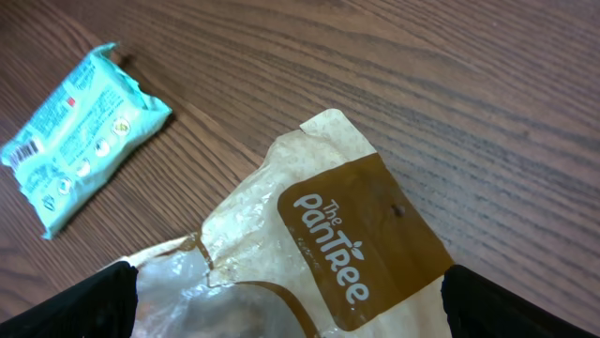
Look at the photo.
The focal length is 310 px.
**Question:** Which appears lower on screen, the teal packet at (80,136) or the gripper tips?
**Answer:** The gripper tips

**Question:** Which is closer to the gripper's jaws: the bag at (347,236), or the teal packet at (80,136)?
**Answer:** The bag

